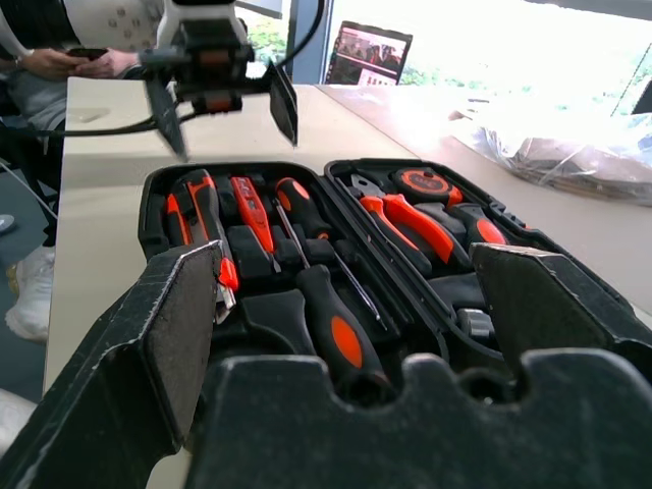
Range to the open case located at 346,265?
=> approximately 10.1in
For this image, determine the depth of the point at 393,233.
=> approximately 10.8in
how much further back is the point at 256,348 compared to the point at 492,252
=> approximately 4.3in
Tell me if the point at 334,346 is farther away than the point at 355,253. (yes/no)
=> no
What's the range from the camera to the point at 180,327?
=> approximately 2.8in
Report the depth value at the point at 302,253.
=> approximately 10.1in
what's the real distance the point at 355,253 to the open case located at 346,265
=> approximately 0.4in
